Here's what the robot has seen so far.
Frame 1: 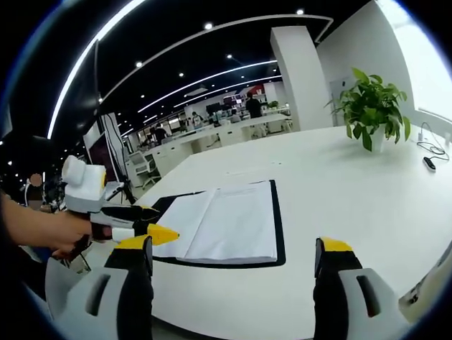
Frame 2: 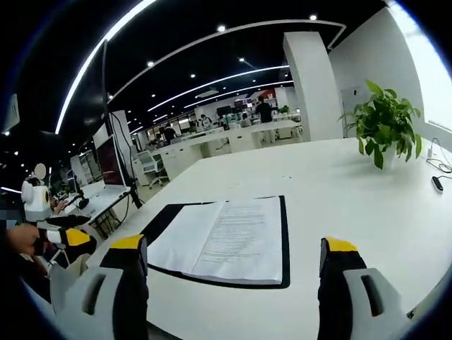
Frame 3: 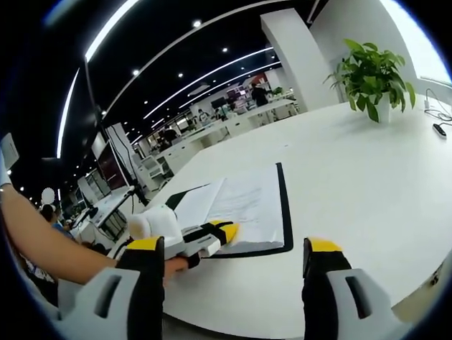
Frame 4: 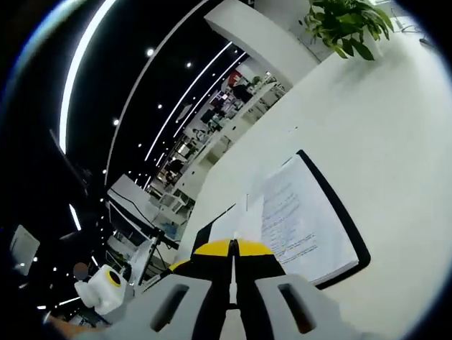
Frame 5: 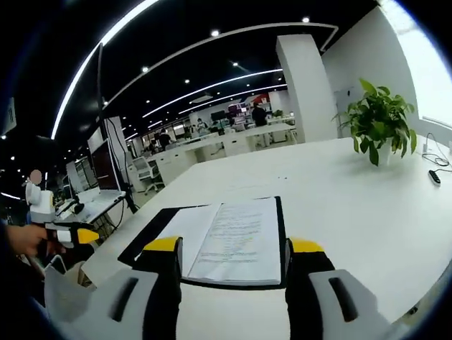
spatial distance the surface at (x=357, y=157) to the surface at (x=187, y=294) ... 3 ft
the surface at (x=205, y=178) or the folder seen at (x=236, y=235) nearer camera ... The folder seen at (x=236, y=235)
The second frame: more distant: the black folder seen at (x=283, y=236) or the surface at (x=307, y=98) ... The surface at (x=307, y=98)
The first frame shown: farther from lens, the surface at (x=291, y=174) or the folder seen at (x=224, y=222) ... The surface at (x=291, y=174)
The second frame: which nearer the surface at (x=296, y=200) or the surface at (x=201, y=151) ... The surface at (x=296, y=200)
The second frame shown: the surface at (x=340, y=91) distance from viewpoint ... 8 ft
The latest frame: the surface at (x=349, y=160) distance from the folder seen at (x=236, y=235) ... 2 ft
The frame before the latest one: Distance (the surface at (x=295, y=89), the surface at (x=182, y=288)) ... 3 ft
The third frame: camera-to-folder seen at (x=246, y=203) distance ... 1 ft
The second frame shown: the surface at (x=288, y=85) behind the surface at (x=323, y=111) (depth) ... 10 ft
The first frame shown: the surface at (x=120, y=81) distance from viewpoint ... 8 ft
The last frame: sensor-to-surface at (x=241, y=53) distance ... 10 ft
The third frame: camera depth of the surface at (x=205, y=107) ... 20 ft
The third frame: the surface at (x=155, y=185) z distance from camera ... 11 ft
